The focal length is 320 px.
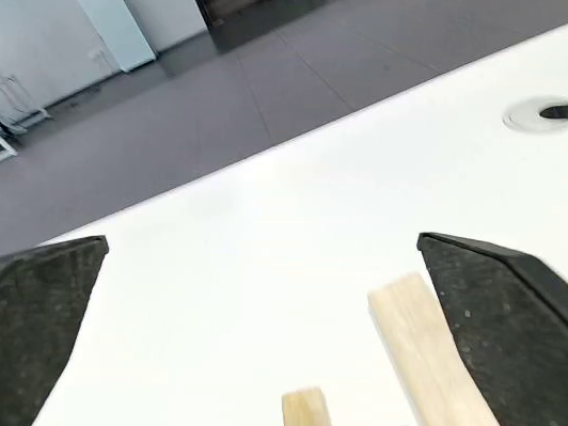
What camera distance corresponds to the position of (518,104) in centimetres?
33.5

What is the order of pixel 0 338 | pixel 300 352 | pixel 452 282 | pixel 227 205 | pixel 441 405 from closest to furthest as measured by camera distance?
pixel 0 338 < pixel 452 282 < pixel 441 405 < pixel 300 352 < pixel 227 205

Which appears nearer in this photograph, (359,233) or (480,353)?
(480,353)

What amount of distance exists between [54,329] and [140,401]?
0.661ft

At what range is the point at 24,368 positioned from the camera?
63 millimetres

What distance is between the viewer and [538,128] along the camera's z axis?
30.0 cm

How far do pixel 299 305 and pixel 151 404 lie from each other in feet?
0.42

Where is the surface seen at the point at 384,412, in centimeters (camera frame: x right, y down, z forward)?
(5.6, 11.1, 17.2)

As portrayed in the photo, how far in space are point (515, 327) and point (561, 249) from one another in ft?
0.67

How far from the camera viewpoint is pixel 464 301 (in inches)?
2.98

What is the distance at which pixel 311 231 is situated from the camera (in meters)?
0.30

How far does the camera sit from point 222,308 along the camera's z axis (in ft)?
0.89

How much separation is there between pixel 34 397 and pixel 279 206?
289mm

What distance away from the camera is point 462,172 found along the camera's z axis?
0.29m

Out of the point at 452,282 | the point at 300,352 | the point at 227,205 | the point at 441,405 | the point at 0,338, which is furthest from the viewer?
the point at 227,205

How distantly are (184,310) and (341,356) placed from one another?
0.494ft

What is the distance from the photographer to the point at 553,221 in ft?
0.75

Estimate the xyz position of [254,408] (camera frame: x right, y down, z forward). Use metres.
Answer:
(-0.019, 0.126, 0.200)

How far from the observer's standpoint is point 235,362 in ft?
0.75

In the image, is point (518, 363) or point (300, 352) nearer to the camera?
point (518, 363)

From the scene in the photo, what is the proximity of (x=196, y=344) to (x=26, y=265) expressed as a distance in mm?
210

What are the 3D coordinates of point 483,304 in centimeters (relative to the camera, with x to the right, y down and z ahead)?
(4.3, 2.0, 6.9)

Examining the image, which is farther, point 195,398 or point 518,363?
point 195,398
